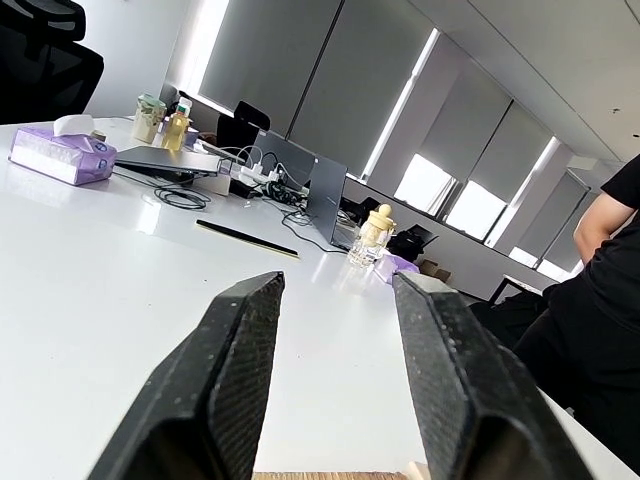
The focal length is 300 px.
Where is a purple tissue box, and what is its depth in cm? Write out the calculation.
Pixel: (72, 159)
Edges: (57, 178), (68, 135)
Size in pixels = √((68 - 57)² + (178 - 135)²) = 44 px
Real size ≈ 7.2 cm
Distance from the camera = focal length · real size / size in pixels = 300 · 7.2 / 44 = 49.1 cm
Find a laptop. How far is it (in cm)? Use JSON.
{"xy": [330, 174], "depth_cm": 96.2}
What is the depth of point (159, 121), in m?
1.041
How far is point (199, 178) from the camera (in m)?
0.836
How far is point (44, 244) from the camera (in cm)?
32.4
